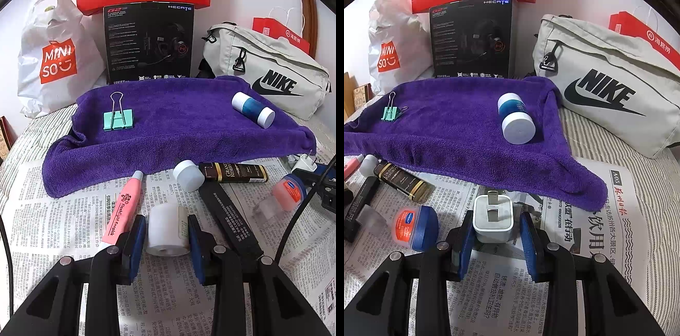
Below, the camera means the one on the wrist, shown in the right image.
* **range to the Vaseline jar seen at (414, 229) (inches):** 3.8
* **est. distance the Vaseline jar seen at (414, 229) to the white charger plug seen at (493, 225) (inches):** 2.2
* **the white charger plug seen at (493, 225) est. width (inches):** 1.1
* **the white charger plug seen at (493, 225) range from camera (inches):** 3.9
